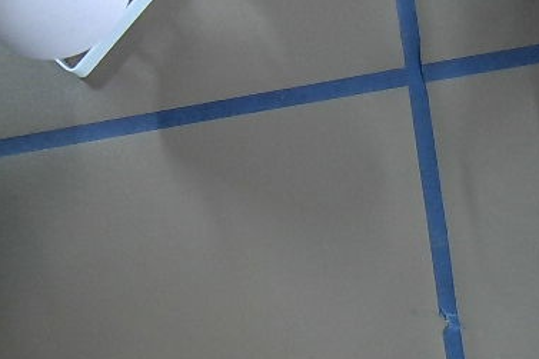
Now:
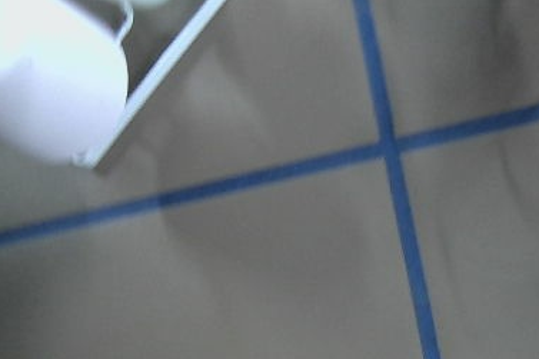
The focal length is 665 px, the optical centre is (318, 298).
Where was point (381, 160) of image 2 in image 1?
[405, 88]
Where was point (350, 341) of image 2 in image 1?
[360, 283]
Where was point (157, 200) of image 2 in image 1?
[156, 118]
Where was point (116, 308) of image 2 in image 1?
[105, 235]
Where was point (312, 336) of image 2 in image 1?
[319, 277]
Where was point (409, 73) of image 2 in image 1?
out of view
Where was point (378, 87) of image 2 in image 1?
[407, 7]
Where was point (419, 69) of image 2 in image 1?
out of view
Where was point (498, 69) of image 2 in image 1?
out of view
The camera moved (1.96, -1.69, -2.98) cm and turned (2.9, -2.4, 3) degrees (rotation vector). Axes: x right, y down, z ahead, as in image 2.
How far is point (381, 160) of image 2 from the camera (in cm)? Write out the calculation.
Match in image 1: (405, 88)
Lens distortion: small
With the camera's turn undone = (405, 88) rotated by (-2.9, 2.4, -3) degrees = (422, 118)
Disparity in y = 118 − 160 = -42 px
Pixels from centre = 118 − 298 = -180 px
Depth = (focal length × move down − pixels from centre × move ahead) ÷ disparity = (665 × (-1.69) − (-180) × (-2.98)) ÷ (-42) = (-1123.85 − 536.4) ÷ (-42) = -1660.25 ÷ (-42) = 39.5 cm
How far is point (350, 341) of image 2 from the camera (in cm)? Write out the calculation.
Match in image 1: (360, 283)
Lens distortion: small
With the camera's turn undone = (360, 283) rotated by (-2.9, 2.4, -3) degrees = (388, 314)
Disparity in x = 388 − 350 = 38 px
Pixels from centre = 388 − 318 = 70 px
Depth = (focal length × move right − pixels from centre × move ahead) ÷ disparity = (665 × 1.96 − 70 × (-2.98)) ÷ 38 = (1303.4 − (-208.6)) ÷ 38 = 1512 ÷ 38 = 39.8 cm
